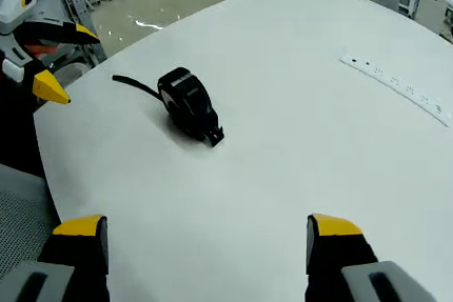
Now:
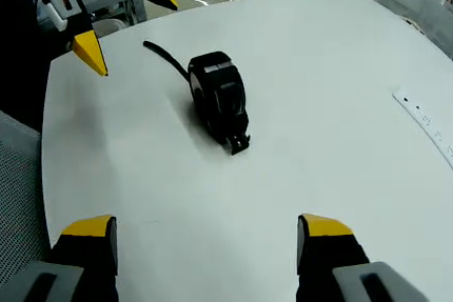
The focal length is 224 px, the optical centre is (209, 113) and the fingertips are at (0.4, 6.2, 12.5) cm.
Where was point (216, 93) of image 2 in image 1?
[185, 100]
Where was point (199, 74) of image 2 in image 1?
[168, 89]
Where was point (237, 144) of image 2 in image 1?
[214, 137]
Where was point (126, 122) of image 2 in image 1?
[117, 146]
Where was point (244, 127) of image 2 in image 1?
[216, 122]
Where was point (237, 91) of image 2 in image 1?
[201, 94]
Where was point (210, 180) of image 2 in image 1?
[199, 172]
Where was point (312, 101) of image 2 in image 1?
[269, 87]
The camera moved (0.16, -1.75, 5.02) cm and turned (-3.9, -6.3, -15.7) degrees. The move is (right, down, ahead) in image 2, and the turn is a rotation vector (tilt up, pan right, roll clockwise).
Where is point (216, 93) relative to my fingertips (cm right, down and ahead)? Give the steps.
Same point in image 1: (185, 100)
Lens distortion: small
With the camera's turn undone = (185, 100) rotated by (3.9, 6.3, 15.7) degrees = (216, 82)
Shift in y = 82 − 93 = -11 px
Pixels from centre = 82 − 113 = -31 px
Depth = (focal length × move down − pixels from centre × move ahead) ÷ shift = (224 × (-1.75) − (-31) × 5.02) ÷ (-11) = (-392 − (-155.62)) ÷ (-11) = -236.38 ÷ (-11) = 21.5 cm
Right of the camera = (x − centre x) × depth ÷ focal length = (216 − 209) × 21.5 ÷ 224 = 0.7 cm
Down from the camera = (y − centre y) × depth ÷ focal length = (93 − 113) × 21.5 ÷ 224 = -1.9 cm
From the fingertips = (right, down, depth) − fingertips = (0.7, -1.9, 21.5) − (0.4, 6.2, 12.5) = (0.3, -8.1, 9.0) cm
If I closed now, would that point be between the fingertips? no
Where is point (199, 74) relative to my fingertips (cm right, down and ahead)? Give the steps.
Same point in image 1: (168, 89)
Lens distortion: small
With the camera's turn undone = (168, 89) rotated by (3.9, 6.3, 15.7) degrees = (202, 67)
Shift in y = 67 − 74 = -7 px, too small to triangulate
Estimated depth ≈ 23.1 cm
Right of the camera = (x − centre x) × depth ÷ focal length = (199 − 209) × 23.1 ÷ 224 = -1.0 cm
Down from the camera = (y − centre y) × depth ÷ focal length = (74 − 113) × 23.1 ÷ 224 = -4.0 cm
From the fingertips = (right, down, depth) − fingertips = (-1.0, -4.0, 23.1) − (0.4, 6.2, 12.5) = (-1.4, -10.2, 10.6) cm
If I closed now, would that point be between the fingertips? no
